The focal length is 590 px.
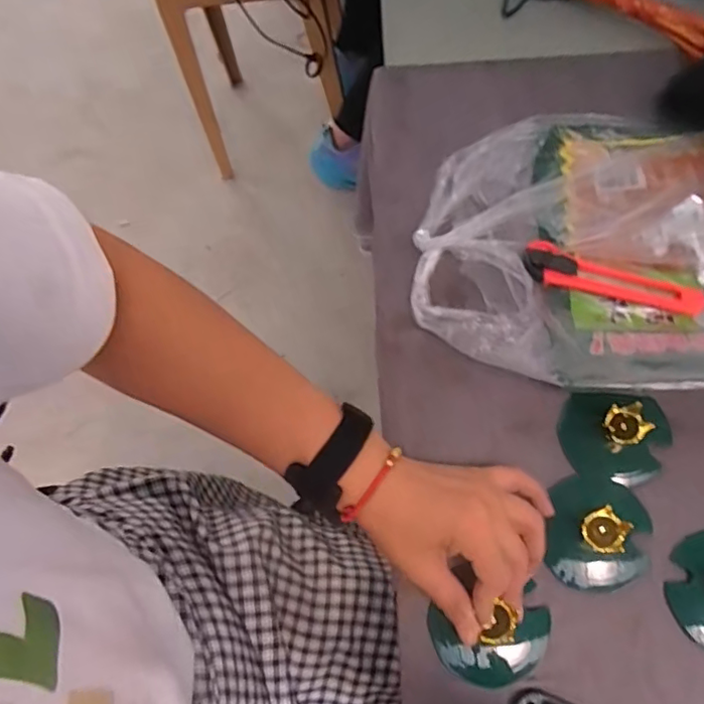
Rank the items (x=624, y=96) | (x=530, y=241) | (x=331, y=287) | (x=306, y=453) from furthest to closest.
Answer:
1. (x=331, y=287)
2. (x=624, y=96)
3. (x=530, y=241)
4. (x=306, y=453)

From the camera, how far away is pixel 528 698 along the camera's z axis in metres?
0.341

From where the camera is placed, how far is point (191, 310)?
1.101 feet

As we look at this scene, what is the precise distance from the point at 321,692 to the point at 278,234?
3.452ft

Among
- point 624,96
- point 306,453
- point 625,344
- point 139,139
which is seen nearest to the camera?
point 306,453

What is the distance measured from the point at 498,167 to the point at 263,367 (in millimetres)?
279

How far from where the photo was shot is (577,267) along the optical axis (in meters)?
0.452

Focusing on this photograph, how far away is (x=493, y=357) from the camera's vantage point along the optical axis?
415 millimetres

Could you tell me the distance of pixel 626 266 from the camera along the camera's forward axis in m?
0.450

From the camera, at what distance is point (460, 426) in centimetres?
42.0

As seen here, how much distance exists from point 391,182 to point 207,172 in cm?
105.4

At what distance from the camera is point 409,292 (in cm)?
46.4

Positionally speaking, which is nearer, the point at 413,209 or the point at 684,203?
the point at 684,203

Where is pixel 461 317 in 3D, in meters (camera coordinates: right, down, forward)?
(0.080, -0.024, 0.426)

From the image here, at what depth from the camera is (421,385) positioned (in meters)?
0.432

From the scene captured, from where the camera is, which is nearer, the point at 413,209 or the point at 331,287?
the point at 413,209

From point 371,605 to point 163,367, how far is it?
29.1 cm

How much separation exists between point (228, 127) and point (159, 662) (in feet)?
4.628

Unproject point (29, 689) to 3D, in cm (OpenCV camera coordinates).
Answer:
(-10.8, 11.4, 19.9)

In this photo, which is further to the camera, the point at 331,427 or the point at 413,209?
the point at 413,209

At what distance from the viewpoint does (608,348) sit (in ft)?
1.397

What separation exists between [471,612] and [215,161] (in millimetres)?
1305

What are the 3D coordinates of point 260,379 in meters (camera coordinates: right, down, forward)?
(-0.052, 0.016, 0.345)
